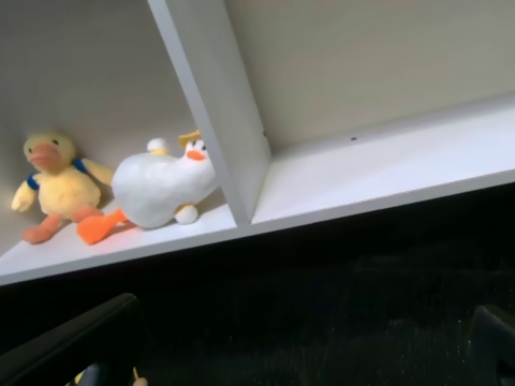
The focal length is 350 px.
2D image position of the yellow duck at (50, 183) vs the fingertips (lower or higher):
Higher.
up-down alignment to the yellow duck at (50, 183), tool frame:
Down: 10.8cm.
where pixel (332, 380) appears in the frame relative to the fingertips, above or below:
Below.
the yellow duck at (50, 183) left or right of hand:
Left.
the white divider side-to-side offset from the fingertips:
Left: 8.5cm.
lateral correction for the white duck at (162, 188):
Left: 14.6cm.
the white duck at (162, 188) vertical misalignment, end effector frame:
Down: 7.8cm.
